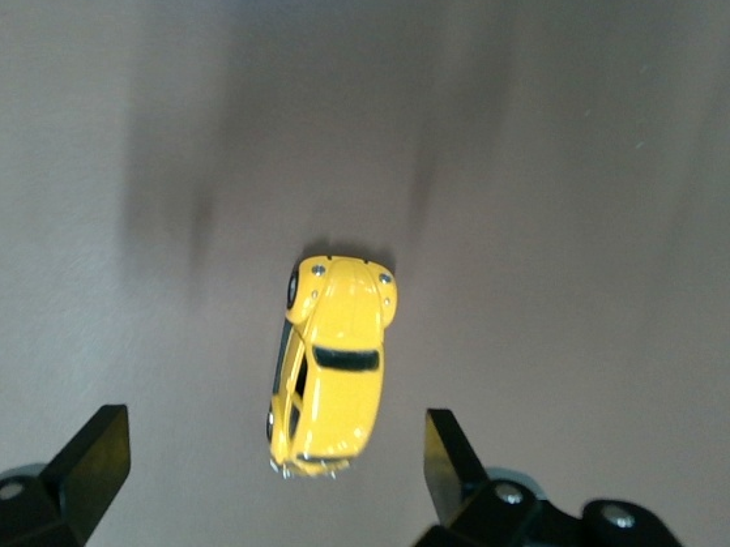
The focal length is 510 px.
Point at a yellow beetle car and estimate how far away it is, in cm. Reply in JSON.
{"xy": [340, 298], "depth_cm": 21.5}
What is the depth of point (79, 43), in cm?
19.8
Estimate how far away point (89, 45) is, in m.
0.198
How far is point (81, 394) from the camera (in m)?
0.229
